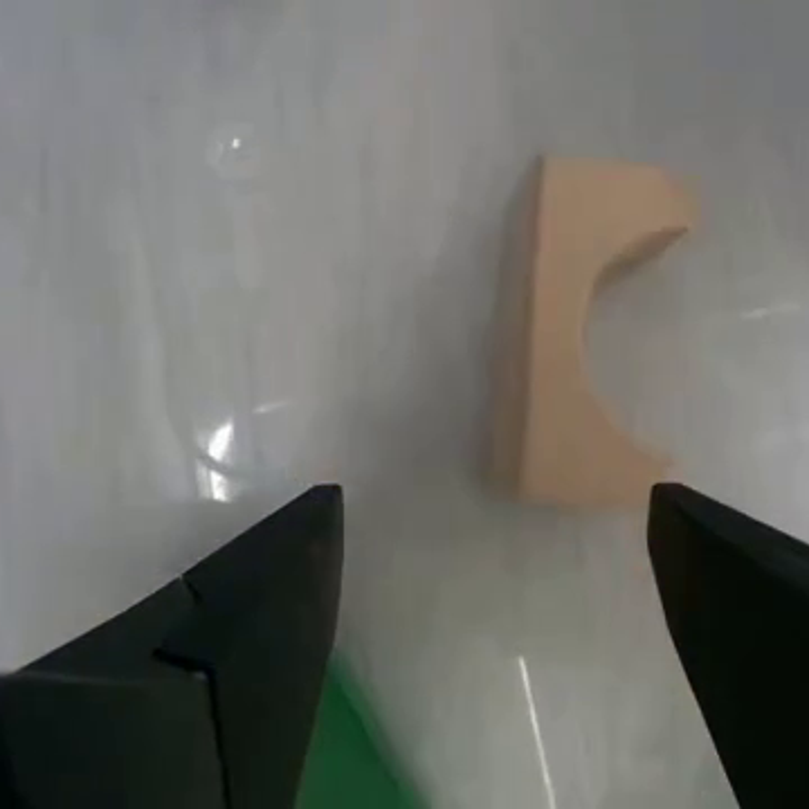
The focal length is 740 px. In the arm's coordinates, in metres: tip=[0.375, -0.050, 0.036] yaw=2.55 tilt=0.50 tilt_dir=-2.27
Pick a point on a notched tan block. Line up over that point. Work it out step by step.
Notched tan block: pixel (607, 212)
Where the gripper would land: (481, 519)
Offset right in the image ≈ 0.020 m
Offset up in the image ≈ 0.057 m
Image right, in the arm's axes = (cos(yaw), sin(yaw)) = (cos(2.55), sin(2.55)) = (-0.830, 0.558)
Image up, in the arm's axes = (-sin(yaw), cos(yaw)) = (-0.558, -0.830)
Move = offset right * image right + offset up * image up = 0.020 * (-0.830, 0.558) + 0.057 * (-0.558, -0.830) = (-0.048, -0.036) m
Target = tip + move = (0.375, -0.050) + (-0.048, -0.036) = (0.327, -0.086) m
Length of the move = sqrt((-0.048)^2 + (-0.036)^2) = 0.060 m
Lined up before moving (within 0.02 m)? 0.060 >= 0.02, so no
